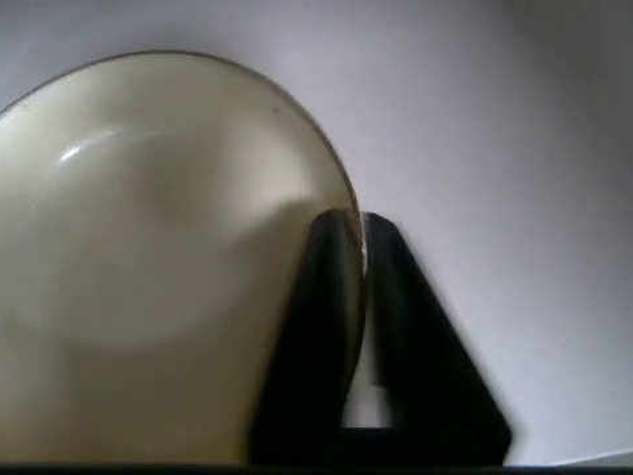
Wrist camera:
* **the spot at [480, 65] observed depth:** 18.7 centimeters
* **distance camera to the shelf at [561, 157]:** 17.1 centimeters
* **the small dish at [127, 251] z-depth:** 18.3 centimeters
